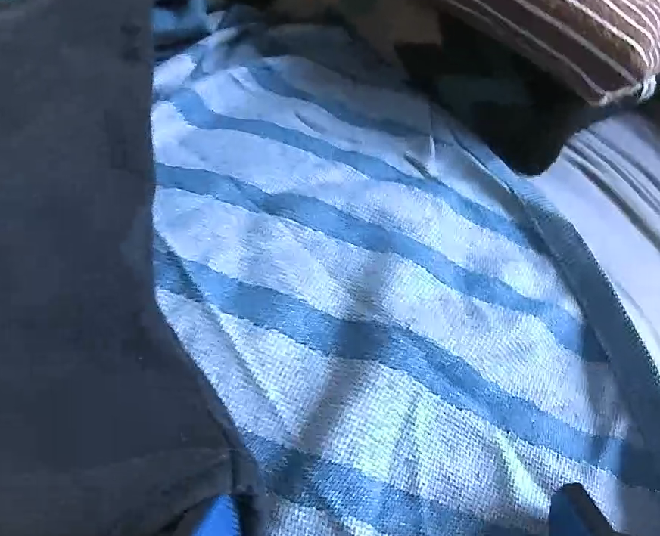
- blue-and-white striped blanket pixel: (x=393, y=375)
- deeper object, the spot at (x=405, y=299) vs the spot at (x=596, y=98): The spot at (x=596, y=98).
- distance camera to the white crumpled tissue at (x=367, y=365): Not in this picture.
